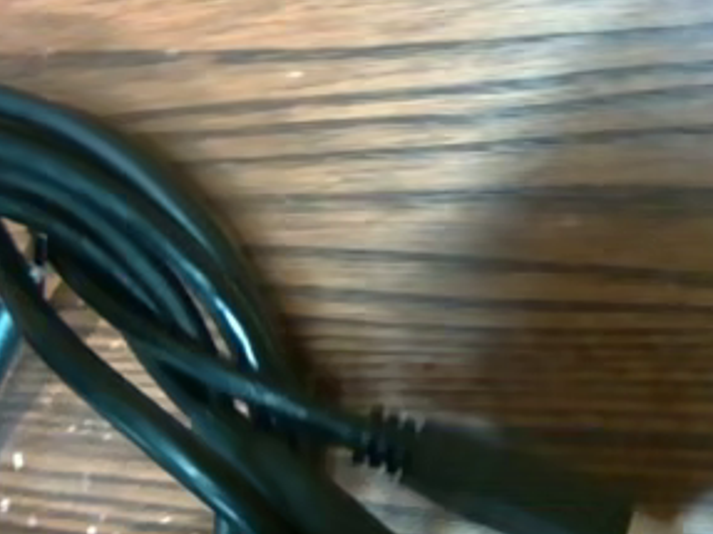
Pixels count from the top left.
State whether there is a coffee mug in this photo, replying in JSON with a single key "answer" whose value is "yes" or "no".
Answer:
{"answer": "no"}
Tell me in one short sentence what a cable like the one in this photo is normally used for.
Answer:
It is normally used to carry electrical power or signals between devices.
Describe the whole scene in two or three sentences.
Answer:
A coiled black cable lies on a brown wooden surface with dark grain lines. One end of the cable runs through a ribbed section into a thicker black end piece near the bottom of the photo. The image is somewhat blurry, and a soft shadow falls across the wood.
How far back from the lens is the larger plug at (547, 515)? I need it in cm.
Answer:
11.1 cm
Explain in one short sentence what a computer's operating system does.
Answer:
An operating system manages a computer's hardware and lets other programs run on it.
